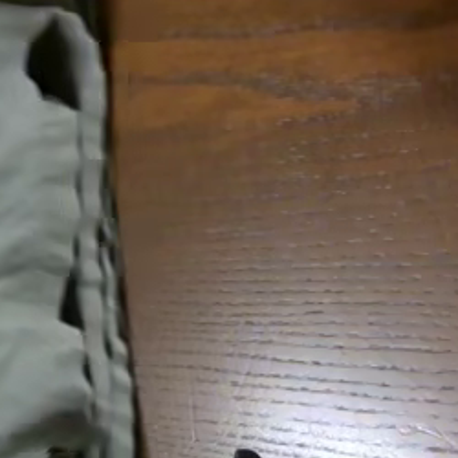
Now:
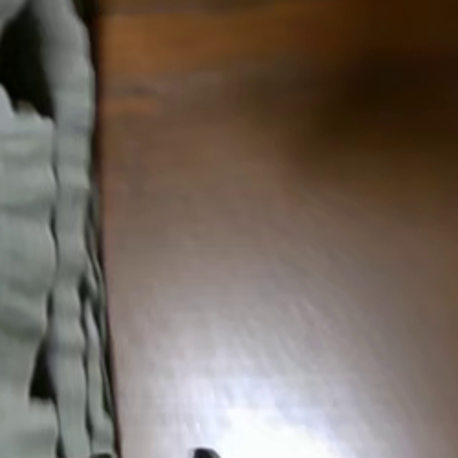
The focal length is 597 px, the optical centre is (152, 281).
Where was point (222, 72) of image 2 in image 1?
[417, 76]
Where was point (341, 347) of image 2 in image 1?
out of view
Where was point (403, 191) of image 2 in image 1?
out of view
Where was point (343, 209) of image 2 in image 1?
out of view
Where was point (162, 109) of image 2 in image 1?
[359, 106]
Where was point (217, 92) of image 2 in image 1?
[410, 93]
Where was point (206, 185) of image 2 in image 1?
[392, 172]
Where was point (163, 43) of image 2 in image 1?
[366, 51]
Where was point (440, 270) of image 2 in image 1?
out of view
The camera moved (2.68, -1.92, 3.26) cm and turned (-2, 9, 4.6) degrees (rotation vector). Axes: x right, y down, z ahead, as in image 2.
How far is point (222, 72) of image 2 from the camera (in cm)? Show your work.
In image 1: (417, 76)
Lens distortion: small
Corrected for the turn = (417, 76) rotated by (2, -9, -4.6) degrees = (297, 48)
Parallax in x = 297 - 222 = 75 px
Pixels from centre = 297 - 152 = 145 px
Depth = (focal length * move right - pixels from centre * move ahead) / parallax = (597 * 2.68 - 145 * 3.26) / 75 = (1599.96 - 472.7) / 75 = 1127.26 / 75 = 15.0 cm
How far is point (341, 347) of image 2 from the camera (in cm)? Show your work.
In image 1: out of view, so can't triangulate
Estimated depth ≈ 15.4 cm
